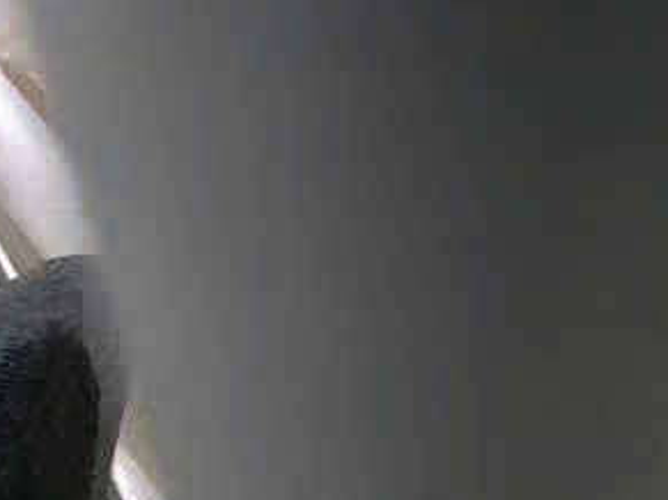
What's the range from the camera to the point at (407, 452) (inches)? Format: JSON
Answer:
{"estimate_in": 2.7}
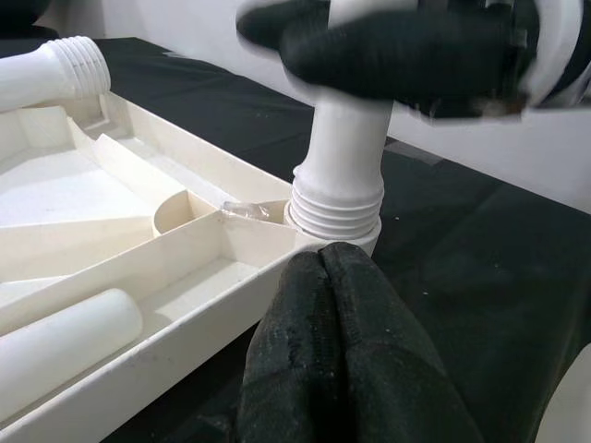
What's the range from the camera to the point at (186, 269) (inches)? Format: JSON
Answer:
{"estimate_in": 8.8}
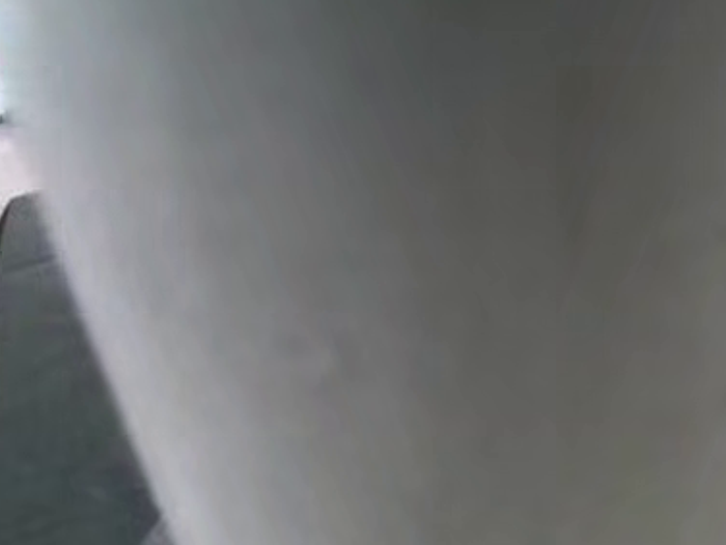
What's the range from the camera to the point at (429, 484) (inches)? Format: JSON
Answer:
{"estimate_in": 2.0}
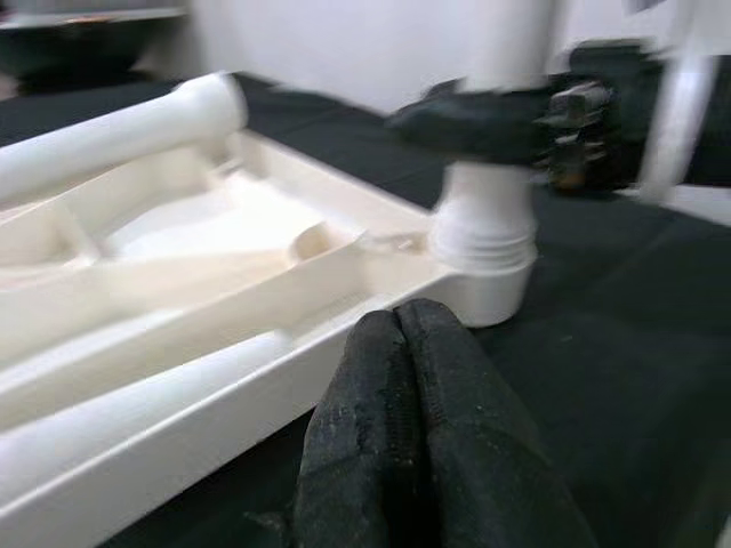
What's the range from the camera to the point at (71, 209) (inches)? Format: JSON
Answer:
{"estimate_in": 13.2}
